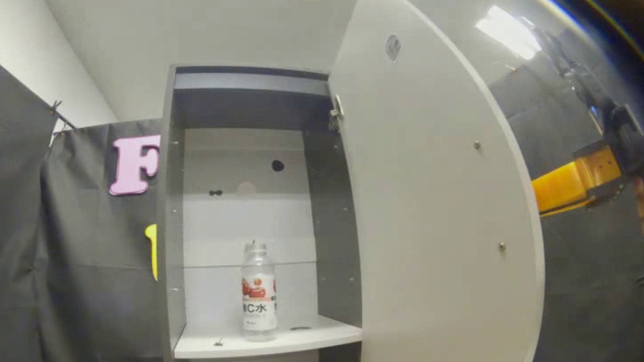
Need depth of the spot at pixel (245,197) from the camera. (Unit: cm)

Its depth is about 77.0 cm.

Who's closer to the camera, the spot at pixel (48,250) or the spot at pixel (439,136)?

Closer: the spot at pixel (439,136)

How far does the spot at pixel (257,76) sit from the pale cabinet door at (440,219)? (Unit: cm)

Close to 51.7 cm.

Give me the range from the camera to the spot at pixel (381,355). (Unit: cm)

About 40.2 cm.

